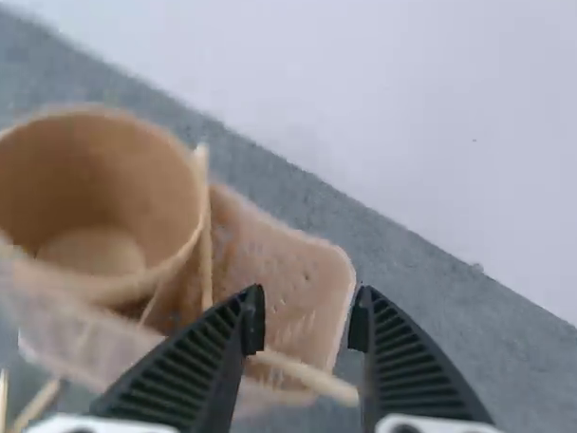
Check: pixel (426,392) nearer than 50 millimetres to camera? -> No.
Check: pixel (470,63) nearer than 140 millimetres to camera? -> No.
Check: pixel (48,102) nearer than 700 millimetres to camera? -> Yes.
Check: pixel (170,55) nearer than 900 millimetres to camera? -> Yes.
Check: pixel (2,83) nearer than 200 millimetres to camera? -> No.
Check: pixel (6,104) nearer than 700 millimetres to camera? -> Yes.
